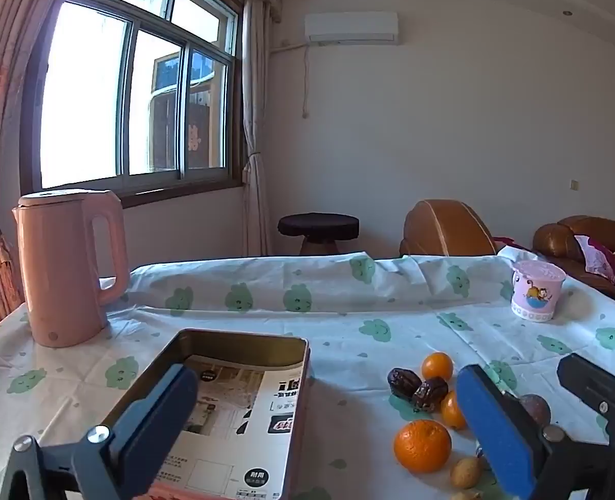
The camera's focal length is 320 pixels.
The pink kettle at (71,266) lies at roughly 13.8 in from the camera.
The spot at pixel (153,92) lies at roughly 59.1 in from the camera.
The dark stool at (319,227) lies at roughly 85.1 in from the camera.
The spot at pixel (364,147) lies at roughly 98.0 in from the camera.
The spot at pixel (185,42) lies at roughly 62.5 in from the camera.
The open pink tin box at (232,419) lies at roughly 10.0 in from the camera.
